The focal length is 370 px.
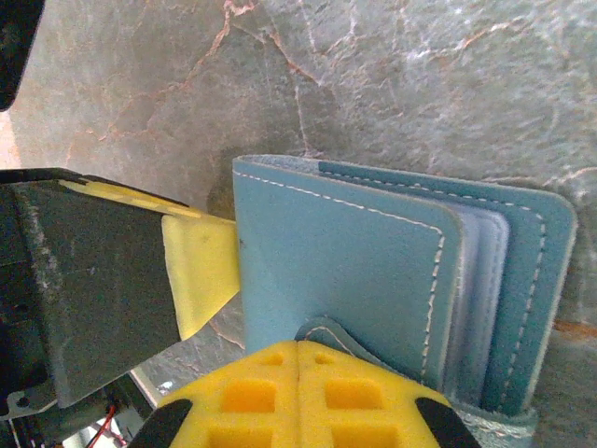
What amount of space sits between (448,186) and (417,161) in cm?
1.0

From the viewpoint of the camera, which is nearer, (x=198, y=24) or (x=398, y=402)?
(x=398, y=402)

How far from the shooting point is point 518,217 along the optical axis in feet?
0.209

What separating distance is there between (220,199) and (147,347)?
6.1 cm

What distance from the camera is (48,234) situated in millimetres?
87

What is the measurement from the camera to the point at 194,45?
0.129 meters

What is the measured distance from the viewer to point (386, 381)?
70 mm

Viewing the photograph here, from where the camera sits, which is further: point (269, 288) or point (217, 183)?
point (217, 183)

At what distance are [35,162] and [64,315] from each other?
381mm

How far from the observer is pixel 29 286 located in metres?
0.091

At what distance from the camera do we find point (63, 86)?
9.89 inches

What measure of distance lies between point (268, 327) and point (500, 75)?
84mm

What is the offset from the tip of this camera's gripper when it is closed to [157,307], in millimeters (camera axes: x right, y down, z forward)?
(-40, -12, 5)

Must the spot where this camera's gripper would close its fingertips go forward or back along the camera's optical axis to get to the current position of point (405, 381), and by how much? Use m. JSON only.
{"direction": "back", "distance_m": 0.024}

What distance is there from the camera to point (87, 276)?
91mm

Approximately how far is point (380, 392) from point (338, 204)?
1.46 inches

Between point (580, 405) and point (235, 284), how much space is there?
88mm

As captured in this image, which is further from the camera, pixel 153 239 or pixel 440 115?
pixel 153 239

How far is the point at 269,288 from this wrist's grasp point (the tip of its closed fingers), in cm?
2.1

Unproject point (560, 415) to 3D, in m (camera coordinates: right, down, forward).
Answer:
(0.051, 0.039, 0.072)

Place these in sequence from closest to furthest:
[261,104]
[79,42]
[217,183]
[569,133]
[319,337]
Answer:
[569,133], [319,337], [261,104], [217,183], [79,42]

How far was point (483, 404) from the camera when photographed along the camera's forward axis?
7.3cm

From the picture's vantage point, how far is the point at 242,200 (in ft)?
0.333

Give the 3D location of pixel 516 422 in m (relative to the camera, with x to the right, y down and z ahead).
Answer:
(0.039, 0.037, 0.067)

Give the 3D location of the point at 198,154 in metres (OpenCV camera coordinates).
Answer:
(-0.041, -0.026, 0.145)

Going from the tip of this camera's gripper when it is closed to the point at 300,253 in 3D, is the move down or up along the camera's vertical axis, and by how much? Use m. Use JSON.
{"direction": "up", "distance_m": 0.027}

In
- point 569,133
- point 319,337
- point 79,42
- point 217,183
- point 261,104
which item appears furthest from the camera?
point 79,42
